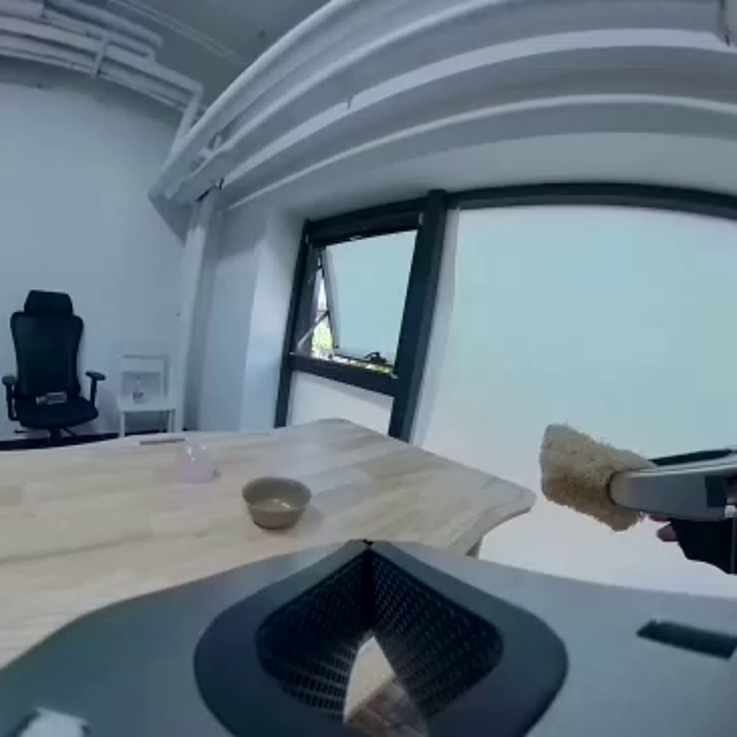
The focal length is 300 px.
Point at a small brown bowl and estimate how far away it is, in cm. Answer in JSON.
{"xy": [274, 502], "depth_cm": 51.6}
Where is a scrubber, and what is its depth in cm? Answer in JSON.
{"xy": [588, 474], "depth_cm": 19.0}
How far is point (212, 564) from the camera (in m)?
0.351
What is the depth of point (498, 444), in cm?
117.4
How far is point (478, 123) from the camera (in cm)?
82.1
